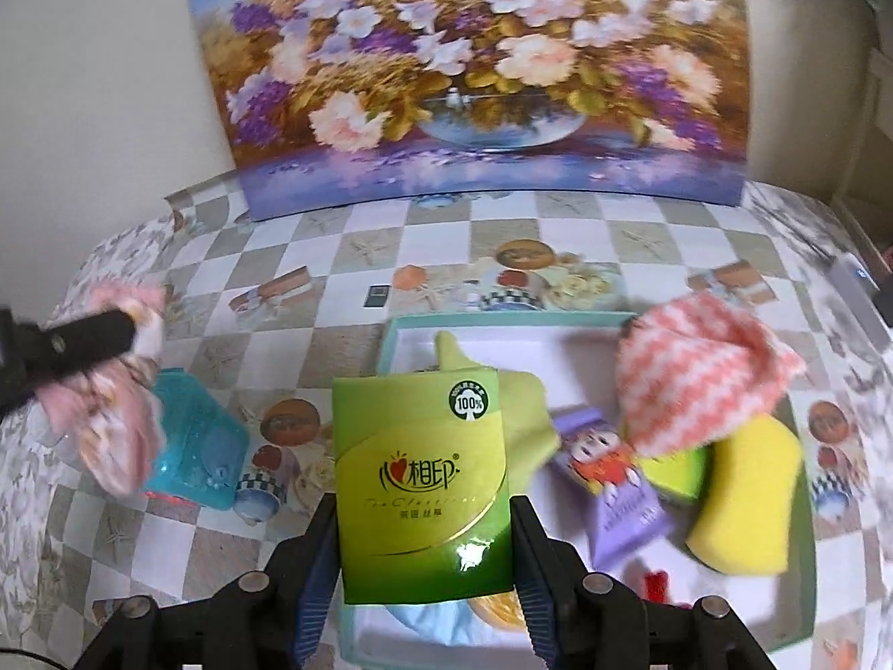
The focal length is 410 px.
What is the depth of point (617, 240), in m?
0.331
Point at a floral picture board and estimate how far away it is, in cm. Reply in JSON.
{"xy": [378, 60], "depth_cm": 30.6}
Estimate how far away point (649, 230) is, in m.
0.330
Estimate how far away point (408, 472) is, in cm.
10.2
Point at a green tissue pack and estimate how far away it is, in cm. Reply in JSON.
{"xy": [422, 496], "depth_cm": 10.0}
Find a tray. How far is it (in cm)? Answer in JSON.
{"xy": [567, 350], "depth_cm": 28.6}
